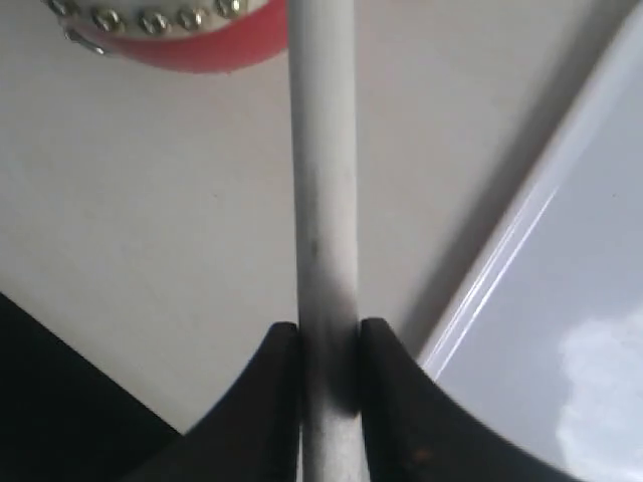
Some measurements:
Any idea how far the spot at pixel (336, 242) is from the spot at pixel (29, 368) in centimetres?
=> about 29 cm
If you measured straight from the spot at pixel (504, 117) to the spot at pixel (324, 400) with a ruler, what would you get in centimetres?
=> about 19 cm
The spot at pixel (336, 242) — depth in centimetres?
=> about 10 cm
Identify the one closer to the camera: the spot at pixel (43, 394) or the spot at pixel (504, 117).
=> the spot at pixel (504, 117)
